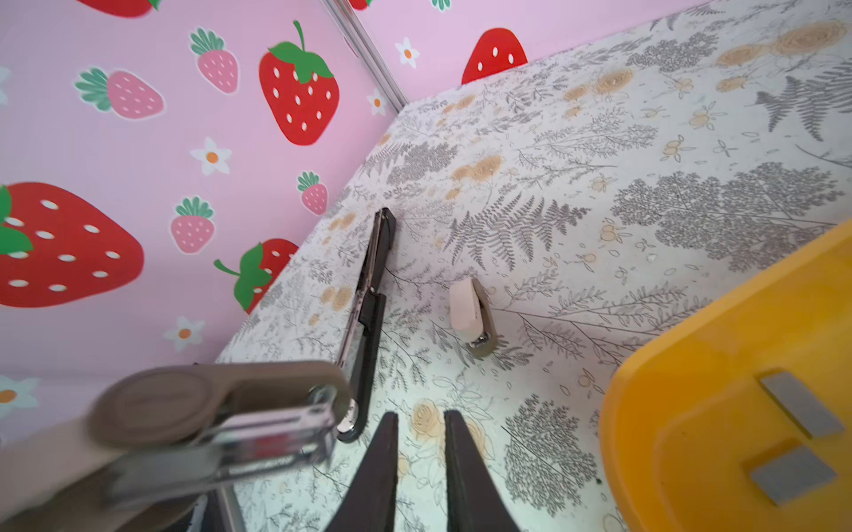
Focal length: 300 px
When the yellow tray at (x=690, y=418) is moved to the cream stapler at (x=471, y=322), does it go right or left in the photo?
left
Up or down: where is the yellow tray at (x=690, y=418) in the image relative to the cream stapler?
down
Along the gripper's pointing axis, does a displacement of 30cm bring the fingertips beyond the plane level with the cream stapler?
yes
do the fingertips overshoot the yellow tray at (x=690, y=418) when the gripper goes 2cm forward?
no
